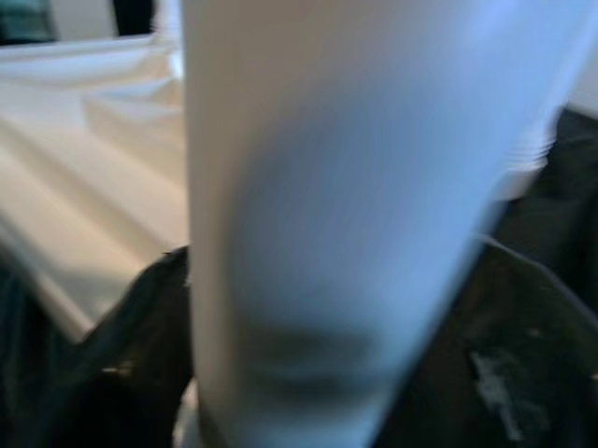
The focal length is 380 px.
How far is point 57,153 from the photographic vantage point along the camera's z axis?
26.4 cm

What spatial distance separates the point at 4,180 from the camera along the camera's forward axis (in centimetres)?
22.1

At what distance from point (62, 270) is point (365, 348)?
0.553 ft

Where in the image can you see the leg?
(328, 187)

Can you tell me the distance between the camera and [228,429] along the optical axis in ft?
0.218

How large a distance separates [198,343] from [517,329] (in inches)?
2.18

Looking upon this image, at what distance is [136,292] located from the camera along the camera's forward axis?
6.5cm

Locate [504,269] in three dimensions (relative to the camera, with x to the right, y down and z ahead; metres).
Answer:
(0.037, 0.009, 0.067)

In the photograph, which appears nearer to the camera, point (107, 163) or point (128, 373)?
point (128, 373)

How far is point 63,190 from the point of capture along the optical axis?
0.225 m

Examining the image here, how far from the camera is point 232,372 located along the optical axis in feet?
0.205

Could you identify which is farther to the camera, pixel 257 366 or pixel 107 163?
pixel 107 163

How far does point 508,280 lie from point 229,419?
55mm

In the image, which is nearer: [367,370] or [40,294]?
[367,370]

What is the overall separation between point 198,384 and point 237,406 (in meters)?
0.010

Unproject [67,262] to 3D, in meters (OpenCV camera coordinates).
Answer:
(-0.110, 0.021, 0.178)

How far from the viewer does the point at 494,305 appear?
6.7 centimetres

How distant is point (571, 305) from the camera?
6.3cm
